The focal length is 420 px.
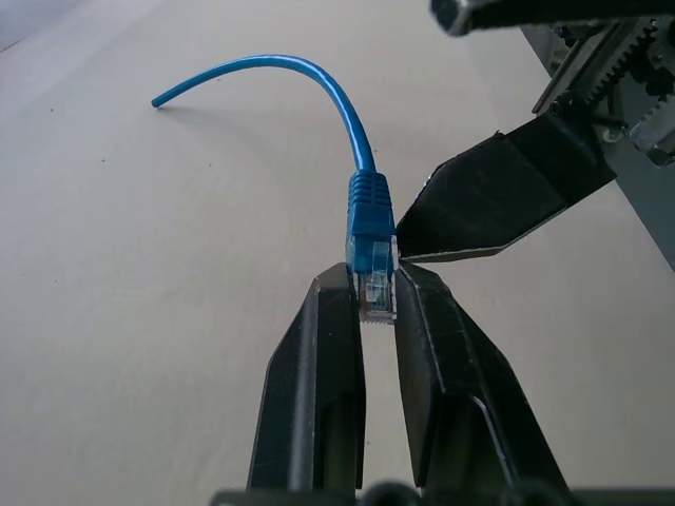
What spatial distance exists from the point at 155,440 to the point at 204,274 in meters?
0.06

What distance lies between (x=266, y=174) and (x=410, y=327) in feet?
0.48

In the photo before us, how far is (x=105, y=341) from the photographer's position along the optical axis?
0.461 feet

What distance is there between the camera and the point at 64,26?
322 millimetres

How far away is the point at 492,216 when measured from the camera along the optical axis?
4.48 inches

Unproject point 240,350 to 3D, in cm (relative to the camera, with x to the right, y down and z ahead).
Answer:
(-3.3, 3.3, 14.2)

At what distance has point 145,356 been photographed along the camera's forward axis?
0.453 feet

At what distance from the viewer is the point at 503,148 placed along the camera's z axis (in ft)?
0.39

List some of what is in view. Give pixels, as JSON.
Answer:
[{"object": "blue cable", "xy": [354, 131]}]

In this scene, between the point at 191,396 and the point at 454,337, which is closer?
the point at 454,337

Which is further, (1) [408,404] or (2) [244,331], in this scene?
(2) [244,331]

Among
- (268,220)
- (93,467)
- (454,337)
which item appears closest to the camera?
(454,337)

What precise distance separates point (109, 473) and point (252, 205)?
0.12 metres

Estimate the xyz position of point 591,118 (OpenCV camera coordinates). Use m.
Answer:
(0.070, -0.038, 0.113)

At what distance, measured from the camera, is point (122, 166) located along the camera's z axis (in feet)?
0.66

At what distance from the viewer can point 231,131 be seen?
0.748ft

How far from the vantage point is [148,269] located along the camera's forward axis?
0.532ft

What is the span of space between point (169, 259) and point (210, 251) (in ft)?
0.05
